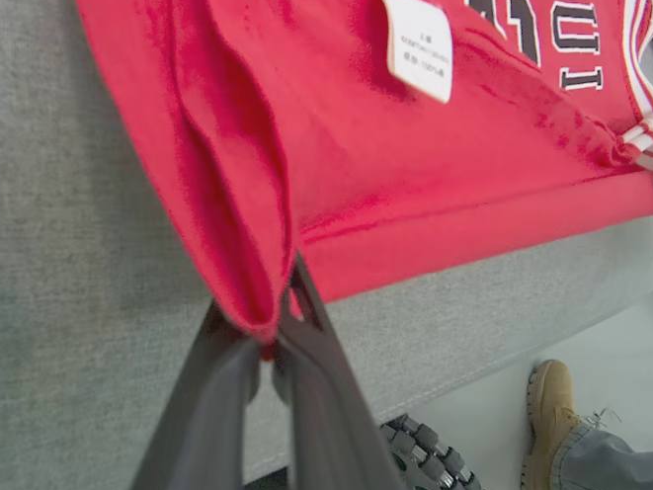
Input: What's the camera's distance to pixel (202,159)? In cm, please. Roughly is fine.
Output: 11
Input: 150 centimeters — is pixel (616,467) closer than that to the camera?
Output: yep
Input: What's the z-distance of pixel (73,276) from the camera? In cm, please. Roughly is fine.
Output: 10
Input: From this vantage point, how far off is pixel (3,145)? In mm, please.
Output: 88
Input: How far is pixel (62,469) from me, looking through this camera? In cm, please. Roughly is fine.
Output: 11
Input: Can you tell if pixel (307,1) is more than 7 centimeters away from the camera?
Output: yep
